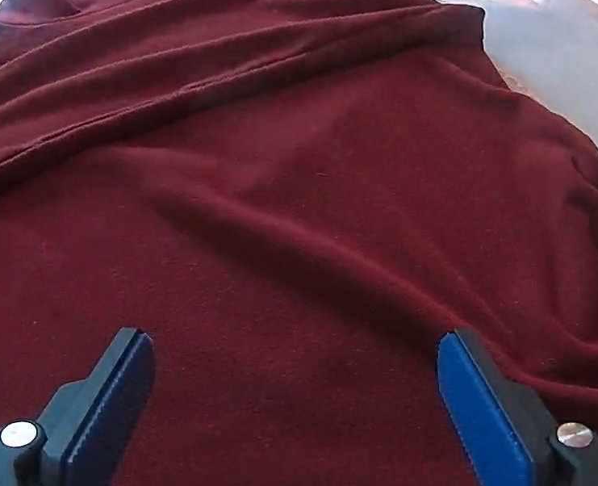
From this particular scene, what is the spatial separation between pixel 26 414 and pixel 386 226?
0.559 ft

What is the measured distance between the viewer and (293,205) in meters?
0.222

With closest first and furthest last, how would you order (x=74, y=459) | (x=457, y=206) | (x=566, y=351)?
(x=74, y=459), (x=566, y=351), (x=457, y=206)

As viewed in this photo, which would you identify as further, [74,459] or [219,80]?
[219,80]

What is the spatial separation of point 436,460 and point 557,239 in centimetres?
11.7

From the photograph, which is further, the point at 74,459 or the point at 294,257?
the point at 294,257

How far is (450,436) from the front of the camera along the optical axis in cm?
16.9

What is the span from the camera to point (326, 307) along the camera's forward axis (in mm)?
197

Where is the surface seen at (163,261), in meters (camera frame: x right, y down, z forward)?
(-0.058, 0.008, 0.210)

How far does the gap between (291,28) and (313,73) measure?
0.118ft

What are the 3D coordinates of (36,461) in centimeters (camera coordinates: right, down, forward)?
(-4.2, 3.7, 6.8)

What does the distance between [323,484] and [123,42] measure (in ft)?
0.954

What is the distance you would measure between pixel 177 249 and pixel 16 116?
14.9 cm

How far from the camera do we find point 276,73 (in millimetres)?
275

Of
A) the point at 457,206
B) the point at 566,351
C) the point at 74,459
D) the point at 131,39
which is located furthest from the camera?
the point at 131,39

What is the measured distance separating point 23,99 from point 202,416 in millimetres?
220

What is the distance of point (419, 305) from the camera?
0.189 m

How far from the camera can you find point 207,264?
209mm

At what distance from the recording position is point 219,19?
31.9 centimetres

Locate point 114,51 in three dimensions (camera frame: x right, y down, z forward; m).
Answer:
(-0.124, -0.126, 0.300)

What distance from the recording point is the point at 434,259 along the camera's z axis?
0.206m

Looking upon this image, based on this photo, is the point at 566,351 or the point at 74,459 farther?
the point at 566,351

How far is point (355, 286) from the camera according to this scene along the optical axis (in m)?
0.196
